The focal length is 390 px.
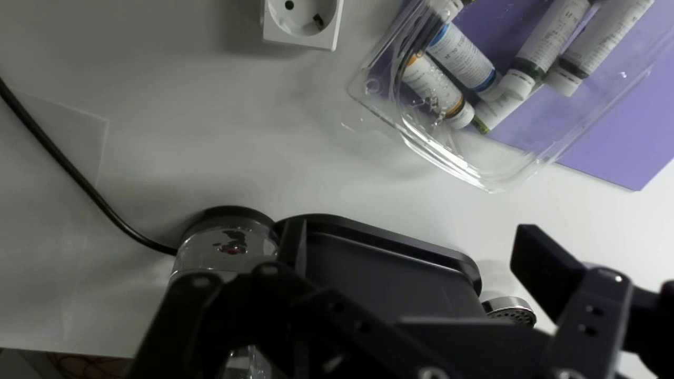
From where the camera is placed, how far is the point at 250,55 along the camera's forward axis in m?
0.277

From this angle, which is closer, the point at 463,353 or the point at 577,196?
the point at 463,353

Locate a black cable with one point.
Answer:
(79, 177)

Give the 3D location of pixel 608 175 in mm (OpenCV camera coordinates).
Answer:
(270, -16, 388)

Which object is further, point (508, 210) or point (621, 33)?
point (508, 210)

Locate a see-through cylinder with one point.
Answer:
(226, 248)

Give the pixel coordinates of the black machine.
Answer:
[390,273]

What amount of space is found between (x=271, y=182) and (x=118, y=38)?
0.155 metres

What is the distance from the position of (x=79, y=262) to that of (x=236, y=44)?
265mm

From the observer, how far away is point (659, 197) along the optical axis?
418 mm

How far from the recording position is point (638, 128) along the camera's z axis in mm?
358

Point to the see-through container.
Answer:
(499, 165)

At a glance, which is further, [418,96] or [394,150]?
[394,150]

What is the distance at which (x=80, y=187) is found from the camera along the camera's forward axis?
320 millimetres

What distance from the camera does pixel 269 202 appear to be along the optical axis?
1.168ft

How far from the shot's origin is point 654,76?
0.327 m

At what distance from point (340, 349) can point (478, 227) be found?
14.25 inches

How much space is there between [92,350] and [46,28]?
365 mm

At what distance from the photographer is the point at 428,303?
36.9 cm

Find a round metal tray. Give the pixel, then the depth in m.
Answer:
(509, 308), 0.461 m

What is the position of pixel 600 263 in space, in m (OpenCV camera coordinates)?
(0.320, 0.089, 0.475)

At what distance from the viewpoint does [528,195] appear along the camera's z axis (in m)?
0.392
